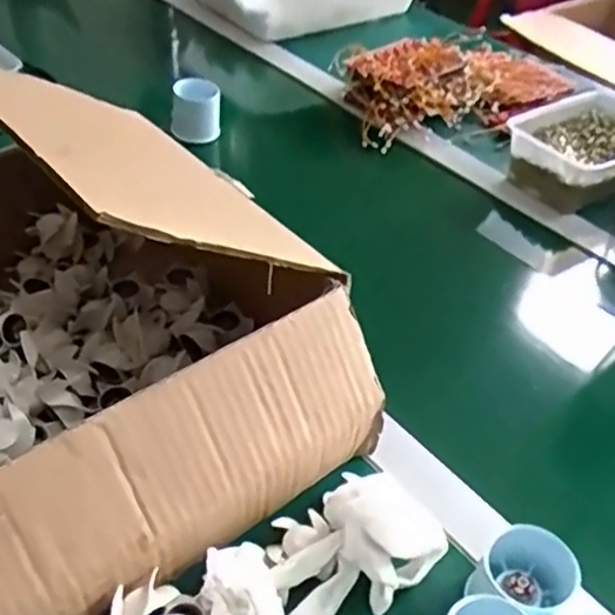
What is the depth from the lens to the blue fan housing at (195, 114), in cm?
79.7
